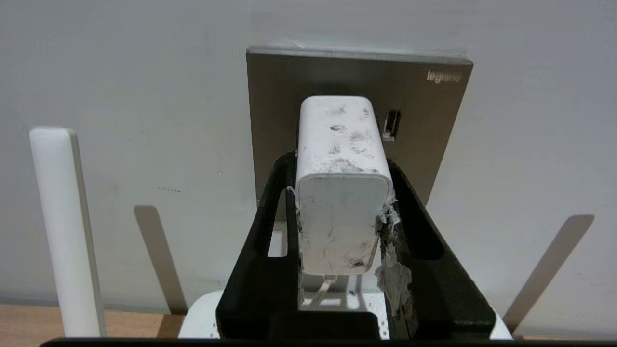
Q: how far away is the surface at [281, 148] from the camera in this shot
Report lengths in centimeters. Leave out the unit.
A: 14.4
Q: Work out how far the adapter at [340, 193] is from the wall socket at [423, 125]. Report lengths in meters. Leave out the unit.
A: 0.064
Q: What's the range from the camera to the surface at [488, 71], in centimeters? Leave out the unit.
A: 13.3
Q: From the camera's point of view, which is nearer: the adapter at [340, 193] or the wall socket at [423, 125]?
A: adapter
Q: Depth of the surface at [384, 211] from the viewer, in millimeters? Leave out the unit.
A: 102
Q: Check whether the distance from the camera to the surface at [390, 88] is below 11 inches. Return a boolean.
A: True
